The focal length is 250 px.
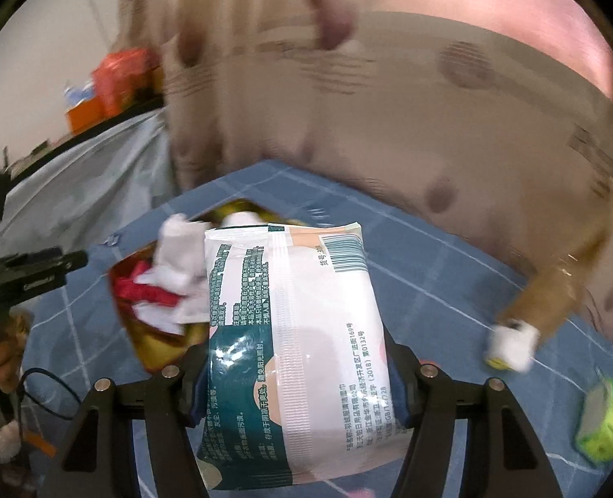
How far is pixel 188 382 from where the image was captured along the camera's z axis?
0.224 ft

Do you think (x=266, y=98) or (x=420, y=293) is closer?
(x=420, y=293)

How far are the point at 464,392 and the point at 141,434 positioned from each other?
264mm

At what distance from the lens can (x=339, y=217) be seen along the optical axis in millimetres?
419

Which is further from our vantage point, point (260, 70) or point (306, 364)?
point (260, 70)

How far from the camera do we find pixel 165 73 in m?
0.450

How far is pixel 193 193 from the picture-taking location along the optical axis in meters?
0.454

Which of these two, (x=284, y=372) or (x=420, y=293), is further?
(x=420, y=293)

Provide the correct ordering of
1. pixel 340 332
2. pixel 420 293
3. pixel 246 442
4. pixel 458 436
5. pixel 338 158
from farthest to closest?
pixel 338 158 > pixel 420 293 > pixel 458 436 > pixel 340 332 > pixel 246 442

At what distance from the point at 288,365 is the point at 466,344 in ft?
0.862

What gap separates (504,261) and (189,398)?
0.485 m

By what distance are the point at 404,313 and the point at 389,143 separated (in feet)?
0.948

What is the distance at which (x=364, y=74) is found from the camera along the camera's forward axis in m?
0.339

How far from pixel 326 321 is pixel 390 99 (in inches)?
15.49

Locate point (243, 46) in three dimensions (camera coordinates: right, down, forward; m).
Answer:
(-0.135, -0.453, 0.408)

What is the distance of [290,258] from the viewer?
11.4 centimetres

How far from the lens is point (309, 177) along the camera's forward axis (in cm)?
52.4

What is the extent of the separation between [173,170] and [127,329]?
68.4 centimetres

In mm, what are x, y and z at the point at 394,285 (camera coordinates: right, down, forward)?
(115, 47, 309)

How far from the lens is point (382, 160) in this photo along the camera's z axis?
16.62 inches

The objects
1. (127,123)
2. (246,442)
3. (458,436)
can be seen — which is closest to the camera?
(246,442)

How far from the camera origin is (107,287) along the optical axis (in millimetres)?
283

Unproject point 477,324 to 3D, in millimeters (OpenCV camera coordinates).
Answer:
(223, 96, 259)
